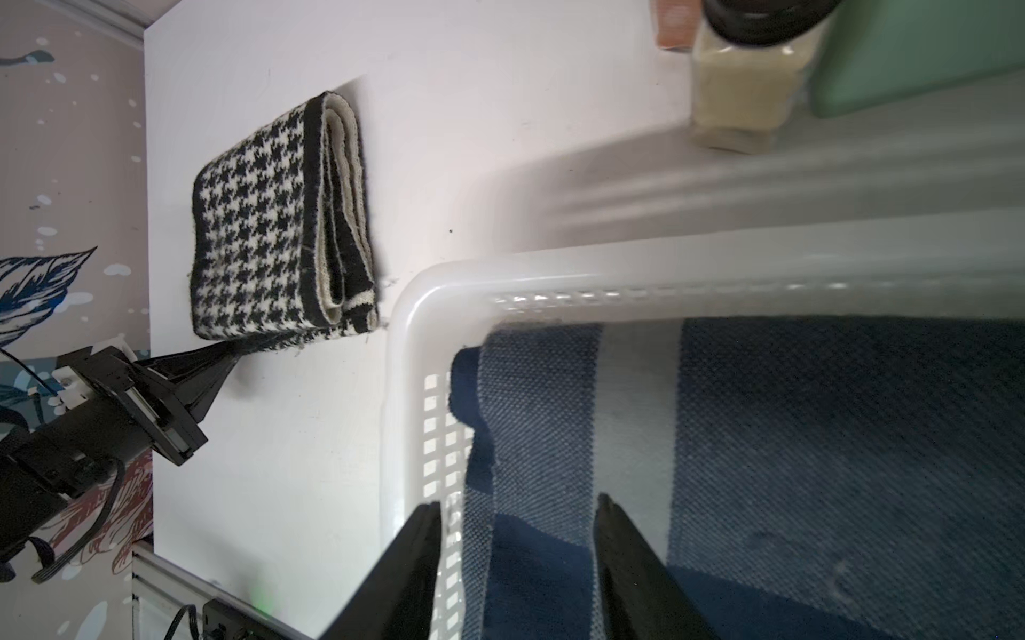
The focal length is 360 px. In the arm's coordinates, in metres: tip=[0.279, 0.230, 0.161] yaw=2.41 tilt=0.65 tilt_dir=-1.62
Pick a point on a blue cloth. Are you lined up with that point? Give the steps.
Blue cloth: at (845, 525)
Where the gripper would land if it went straight down: (577, 451)
Gap right in the picture ≈ 0.089 m
Gap up in the picture ≈ -0.014 m
Picture right, in the arm's axes = (cos(yaw), sin(yaw)) = (cos(2.41), sin(2.41)) = (-0.744, 0.668)
Picture up, in the arm's axes = (-sin(yaw), cos(yaw)) = (-0.668, -0.744)
Move = gap right × picture right + gap up × picture up = 0.089 × (-0.744, 0.668) + (-0.014) × (-0.668, -0.744) = (-0.057, 0.070) m
New position = tip + move = (0.279, 0.230) + (-0.057, 0.070) = (0.222, 0.300) m
Distance to move = √((-0.057)² + 0.070²) = 0.090 m
Lined up (within 0.02 m)? 0.090 ≥ 0.02, so no
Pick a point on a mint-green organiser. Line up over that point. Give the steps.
Mint-green organiser: at (902, 47)
Where the gripper would land if it went straight down: (577, 451)
Gap right in the picture ≈ 0.116 m
Gap up in the picture ≈ 0.150 m
Picture right, in the arm's axes = (cos(yaw), sin(yaw)) = (cos(2.41), sin(2.41)) = (-0.744, 0.668)
Picture up, in the arm's axes = (-sin(yaw), cos(yaw)) = (-0.668, -0.744)
Move = gap right × picture right + gap up × picture up = 0.116 × (-0.744, 0.668) + 0.150 × (-0.668, -0.744) = (-0.187, -0.034) m
New position = tip + move = (0.279, 0.230) + (-0.187, -0.034) = (0.092, 0.196) m
Distance to move = √((-0.187)² + (-0.034)²) = 0.190 m
Lined up to begin with (within 0.02 m)? 0.190 ≥ 0.02, so no
